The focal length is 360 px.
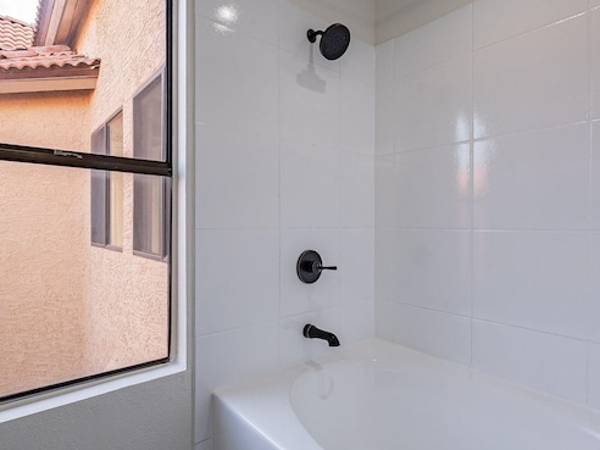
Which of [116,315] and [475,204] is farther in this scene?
[475,204]

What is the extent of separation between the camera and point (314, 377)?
1.53 metres

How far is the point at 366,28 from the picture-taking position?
188cm

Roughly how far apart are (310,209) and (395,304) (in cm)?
68

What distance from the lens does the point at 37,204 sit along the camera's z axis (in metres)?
1.04

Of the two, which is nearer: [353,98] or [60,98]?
[60,98]

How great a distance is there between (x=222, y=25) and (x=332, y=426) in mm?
1650

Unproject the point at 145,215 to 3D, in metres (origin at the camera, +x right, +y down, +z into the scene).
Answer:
(-0.55, -0.03, 1.26)

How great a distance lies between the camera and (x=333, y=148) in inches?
67.7

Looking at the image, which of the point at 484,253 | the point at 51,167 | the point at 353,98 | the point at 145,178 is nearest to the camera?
the point at 51,167

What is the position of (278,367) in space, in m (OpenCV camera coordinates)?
(-0.09, 0.60, 1.52)

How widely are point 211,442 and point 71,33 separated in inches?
57.7

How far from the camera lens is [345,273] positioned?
1793 mm

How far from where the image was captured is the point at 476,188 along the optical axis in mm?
1546

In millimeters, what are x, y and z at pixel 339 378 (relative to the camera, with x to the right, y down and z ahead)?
(170, 671, 1594)

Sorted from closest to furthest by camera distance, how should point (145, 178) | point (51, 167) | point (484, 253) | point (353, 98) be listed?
point (51, 167), point (145, 178), point (484, 253), point (353, 98)

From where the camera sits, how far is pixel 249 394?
1.32 m

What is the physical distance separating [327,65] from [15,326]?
156 cm

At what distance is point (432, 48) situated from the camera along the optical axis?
168cm

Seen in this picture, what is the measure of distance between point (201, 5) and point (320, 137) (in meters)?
0.70

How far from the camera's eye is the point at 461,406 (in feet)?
4.71

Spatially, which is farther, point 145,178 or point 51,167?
point 145,178

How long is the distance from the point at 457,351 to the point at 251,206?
1.10 m
